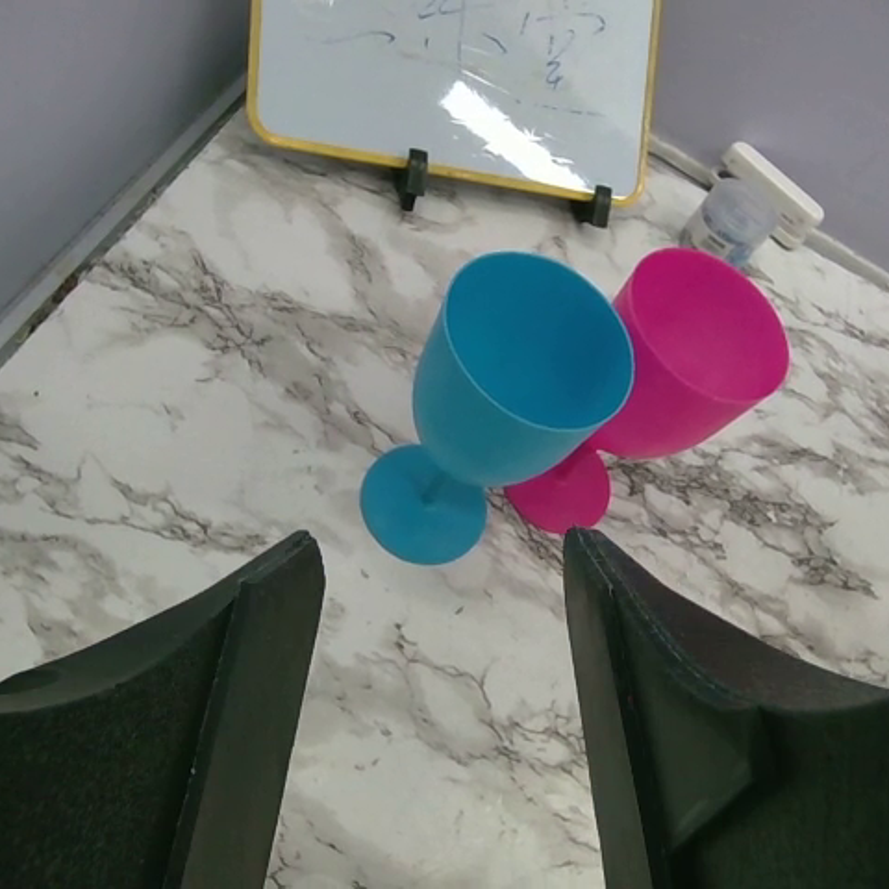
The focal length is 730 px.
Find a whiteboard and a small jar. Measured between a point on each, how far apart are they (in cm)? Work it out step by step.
Whiteboard: at (521, 93), depth ~ 52.4 cm
Small jar: at (736, 217), depth ~ 56.1 cm
Offset in the image plane ~ 18.6 cm
Depth offset = 56.1 - 52.4 = 3.7 cm
Total distance = sqrt(offset in the image plane**2 + depth offset**2) = sqrt(18.6**2 + 3.7**2) = 19.0 cm
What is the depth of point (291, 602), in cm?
12.4
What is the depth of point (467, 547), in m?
0.413
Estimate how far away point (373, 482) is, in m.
0.411
